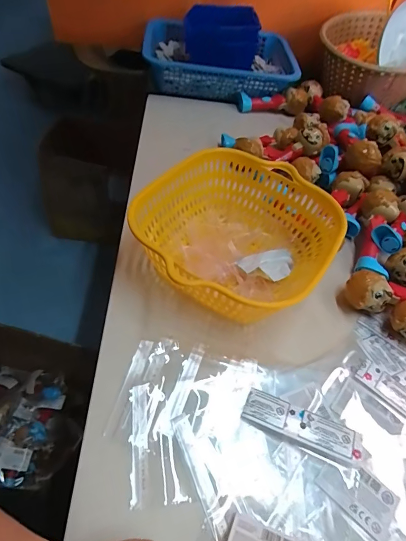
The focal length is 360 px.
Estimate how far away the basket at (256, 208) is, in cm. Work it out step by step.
Edges: (155, 179), (308, 296)
True size ≈ 21.5 cm
Size in pixels = √((308 − 155)² + (296 − 179)²) = 193 px
Depth = focal length × true size ÷ size in pixels = 360 × 21.5 ÷ 193 = 40.1 cm
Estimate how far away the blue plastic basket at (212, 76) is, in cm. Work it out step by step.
Edges: (141, 52), (301, 73)
True size ≈ 32.5 cm
Size in pixels = √((301 − 141)² + (73 − 52)²) = 161 px
Depth = focal length × true size ÷ size in pixels = 360 × 32.5 ÷ 161 = 72.7 cm
